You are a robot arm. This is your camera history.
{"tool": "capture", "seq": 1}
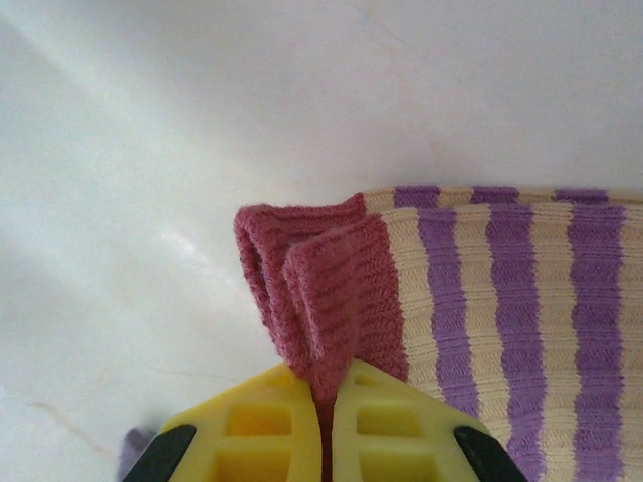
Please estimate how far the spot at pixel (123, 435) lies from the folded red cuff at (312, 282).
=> 5.6 inches.
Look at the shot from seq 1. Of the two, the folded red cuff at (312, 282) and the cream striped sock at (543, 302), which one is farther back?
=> The cream striped sock.
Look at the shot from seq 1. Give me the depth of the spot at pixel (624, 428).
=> 4.4 inches.
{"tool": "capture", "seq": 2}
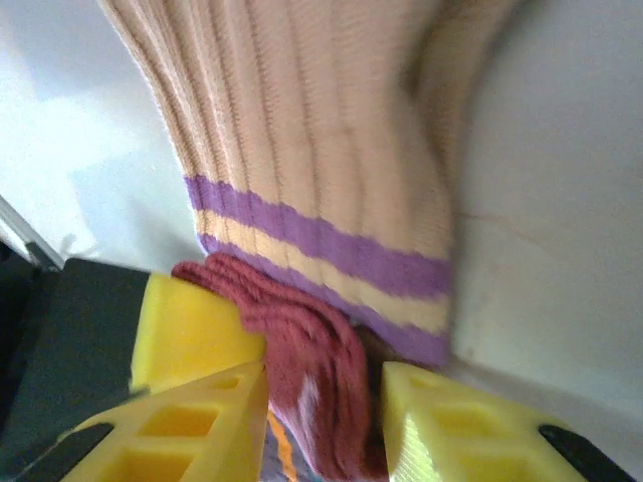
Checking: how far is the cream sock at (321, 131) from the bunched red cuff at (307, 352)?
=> 2.1 inches.
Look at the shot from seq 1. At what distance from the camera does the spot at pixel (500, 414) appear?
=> 4.4 inches.
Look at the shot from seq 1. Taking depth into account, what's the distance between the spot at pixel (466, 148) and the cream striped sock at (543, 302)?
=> 2.0 inches.
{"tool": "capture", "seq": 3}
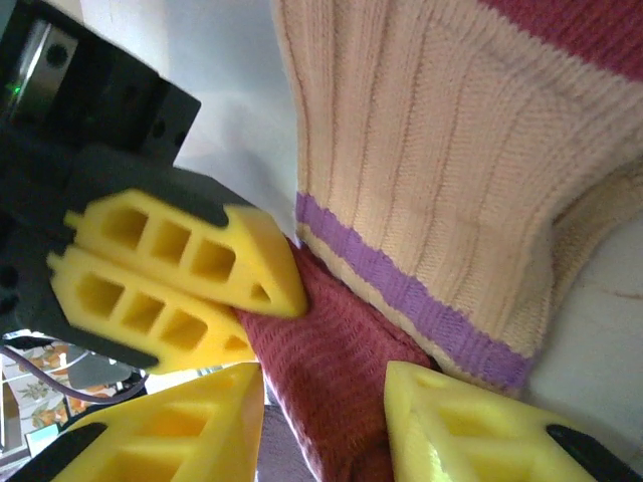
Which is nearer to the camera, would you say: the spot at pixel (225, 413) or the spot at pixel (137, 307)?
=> The spot at pixel (225, 413).
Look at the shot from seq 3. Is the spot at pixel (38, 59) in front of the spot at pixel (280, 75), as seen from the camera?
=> Yep.
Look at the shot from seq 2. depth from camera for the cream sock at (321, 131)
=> 3.2 inches.
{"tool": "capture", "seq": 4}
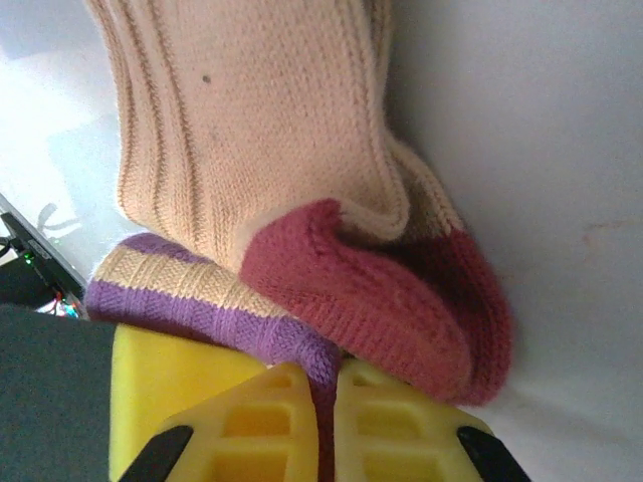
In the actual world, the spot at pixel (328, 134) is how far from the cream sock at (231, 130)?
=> 0.8 inches.
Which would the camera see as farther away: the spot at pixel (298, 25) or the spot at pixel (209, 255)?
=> The spot at pixel (209, 255).
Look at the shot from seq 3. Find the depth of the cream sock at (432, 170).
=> 3.3 inches.
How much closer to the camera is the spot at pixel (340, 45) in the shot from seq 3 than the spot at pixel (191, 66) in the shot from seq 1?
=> 1.6 inches.
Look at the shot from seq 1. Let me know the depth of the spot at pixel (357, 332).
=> 3.7 inches.
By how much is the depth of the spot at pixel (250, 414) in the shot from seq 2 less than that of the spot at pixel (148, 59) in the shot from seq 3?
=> 8.5 inches.
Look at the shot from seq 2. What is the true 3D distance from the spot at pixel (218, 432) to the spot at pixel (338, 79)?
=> 2.5 inches.
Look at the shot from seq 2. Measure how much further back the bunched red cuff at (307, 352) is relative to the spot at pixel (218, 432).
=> 1.5 inches.
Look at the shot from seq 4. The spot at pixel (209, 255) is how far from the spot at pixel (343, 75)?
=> 2.0 inches.
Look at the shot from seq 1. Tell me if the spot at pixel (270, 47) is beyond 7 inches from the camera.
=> Nope.
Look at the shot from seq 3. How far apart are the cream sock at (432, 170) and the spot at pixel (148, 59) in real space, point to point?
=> 11.1 inches.
